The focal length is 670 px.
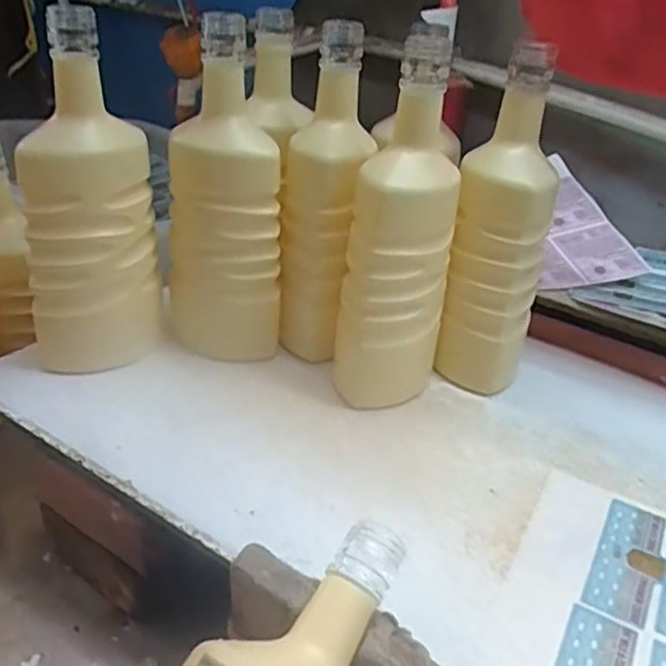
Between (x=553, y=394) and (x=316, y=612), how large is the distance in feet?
1.008

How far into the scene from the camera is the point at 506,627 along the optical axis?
34.8 centimetres

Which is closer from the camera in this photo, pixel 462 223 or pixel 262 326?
pixel 462 223

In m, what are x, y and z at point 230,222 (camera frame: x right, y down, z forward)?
(-0.074, -0.080, 0.484)

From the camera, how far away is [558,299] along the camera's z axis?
2.124ft

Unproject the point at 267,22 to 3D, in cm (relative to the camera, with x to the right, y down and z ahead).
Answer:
(-5.2, -24.6, 53.2)

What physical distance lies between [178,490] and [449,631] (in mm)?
183

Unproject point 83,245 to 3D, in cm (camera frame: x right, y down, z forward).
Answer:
(-17.2, -6.0, 46.1)

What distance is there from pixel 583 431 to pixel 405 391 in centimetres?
13.6

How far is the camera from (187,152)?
18.69 inches

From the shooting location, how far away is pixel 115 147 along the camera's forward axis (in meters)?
0.449

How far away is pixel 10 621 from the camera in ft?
1.524

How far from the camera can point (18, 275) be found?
56.8 centimetres

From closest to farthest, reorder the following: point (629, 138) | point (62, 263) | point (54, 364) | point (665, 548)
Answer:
point (665, 548) → point (62, 263) → point (54, 364) → point (629, 138)

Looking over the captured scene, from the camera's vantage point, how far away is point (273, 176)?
0.480m

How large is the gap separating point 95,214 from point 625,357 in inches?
17.67

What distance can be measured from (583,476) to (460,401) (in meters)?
0.108

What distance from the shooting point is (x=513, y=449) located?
18.74 inches

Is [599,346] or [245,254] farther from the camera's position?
[599,346]

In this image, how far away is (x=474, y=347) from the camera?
51.8cm

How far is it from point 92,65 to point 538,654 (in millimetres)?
443

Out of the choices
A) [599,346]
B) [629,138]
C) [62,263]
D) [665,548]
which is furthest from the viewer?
[629,138]

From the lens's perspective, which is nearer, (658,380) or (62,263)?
(62,263)
